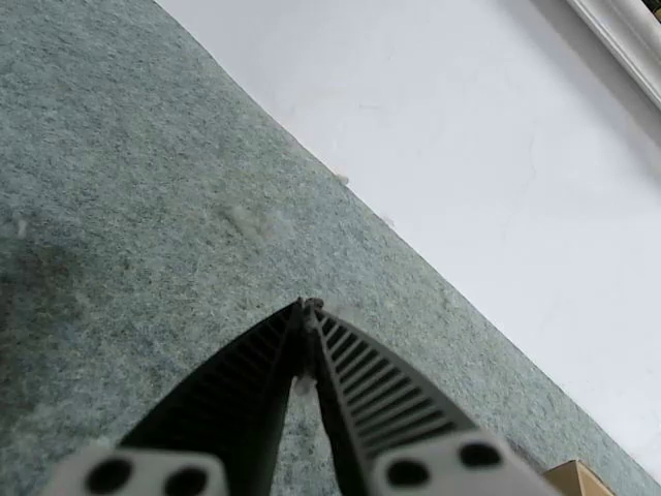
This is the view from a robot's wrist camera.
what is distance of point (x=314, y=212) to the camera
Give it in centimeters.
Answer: Its depth is about 39.0 cm.
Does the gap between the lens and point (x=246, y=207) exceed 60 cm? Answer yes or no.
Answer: No
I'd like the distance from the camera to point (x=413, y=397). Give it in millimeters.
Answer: It's about 91 mm away.
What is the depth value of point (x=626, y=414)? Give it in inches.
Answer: Approximately 20.2 in.
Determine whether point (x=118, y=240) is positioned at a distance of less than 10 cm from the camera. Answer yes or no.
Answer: No
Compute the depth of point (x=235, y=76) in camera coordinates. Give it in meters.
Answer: I'd estimate 0.437 m.
